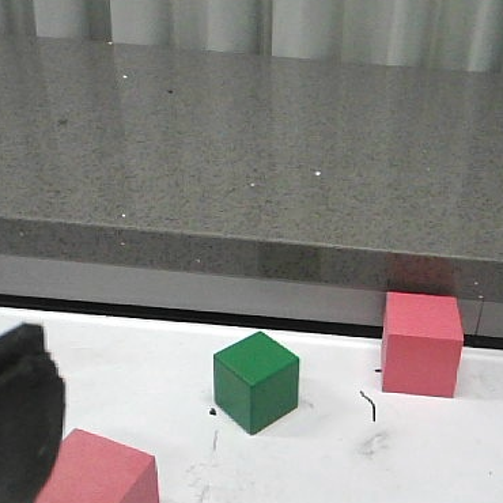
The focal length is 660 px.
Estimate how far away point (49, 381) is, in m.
0.090
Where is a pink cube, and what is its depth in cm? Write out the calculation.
Location: (422, 343)
Endpoints: (418, 393), (426, 295)
Span in the image = sqrt((426 - 418)^2 + (393 - 295)^2) = 98 px
True span ≈ 8.1 cm
Distance from the camera = focal length * true span / span in the image = 660 * 8.1 / 98 = 54.6 cm
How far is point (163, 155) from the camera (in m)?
0.729
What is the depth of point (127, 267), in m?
0.606
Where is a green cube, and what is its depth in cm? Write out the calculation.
Location: (256, 370)
Endpoints: (218, 404), (295, 355)
Span in the image = sqrt((295 - 218)^2 + (404 - 355)^2) = 91 px
True span ≈ 7.2 cm
Distance from the camera = focal length * true span / span in the image = 660 * 7.2 / 91 = 52.2 cm
